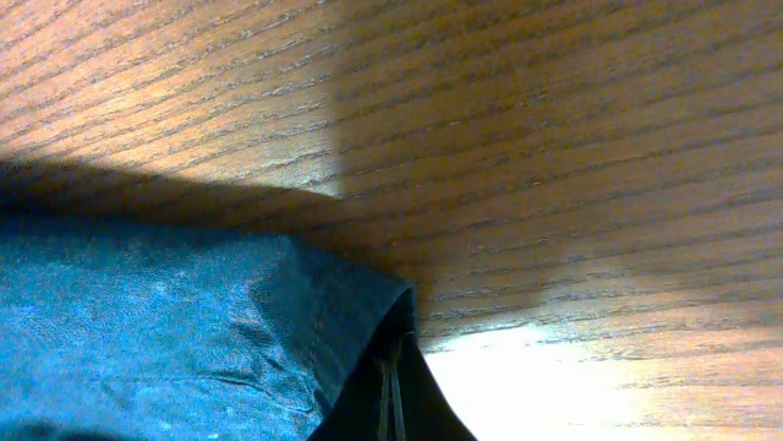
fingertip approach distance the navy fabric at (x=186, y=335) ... 0.008 m
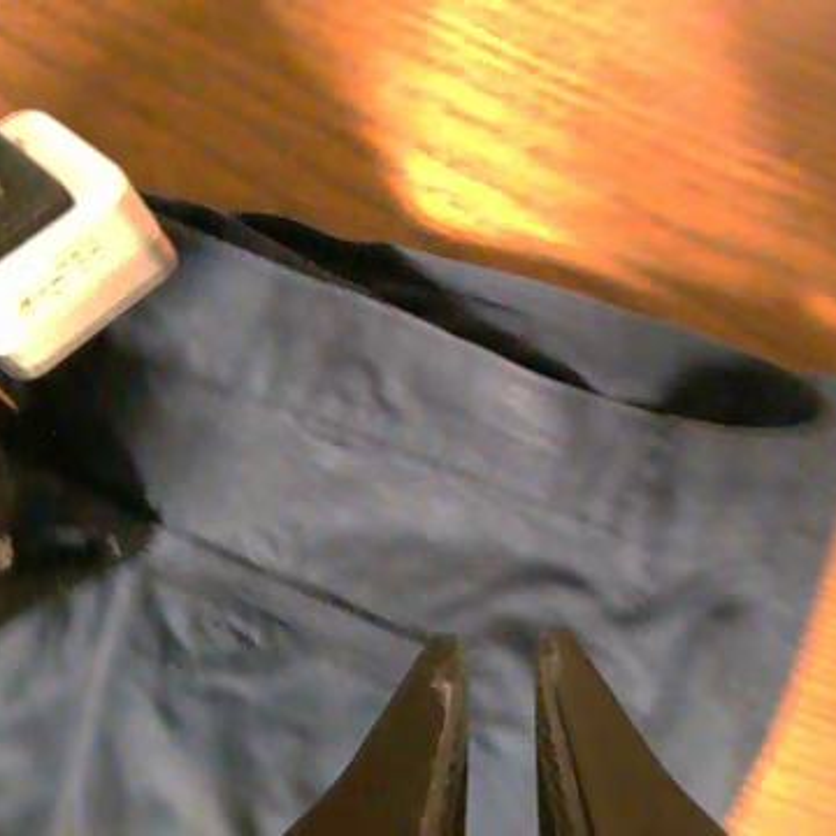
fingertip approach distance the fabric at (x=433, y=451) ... 0.155 m
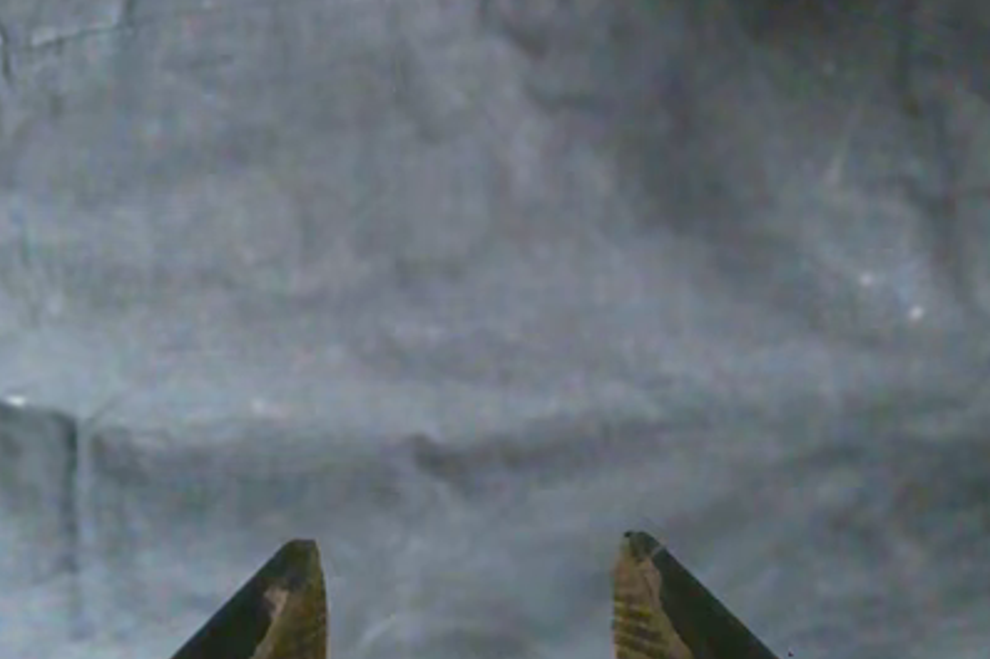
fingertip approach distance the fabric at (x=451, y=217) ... 0.141 m
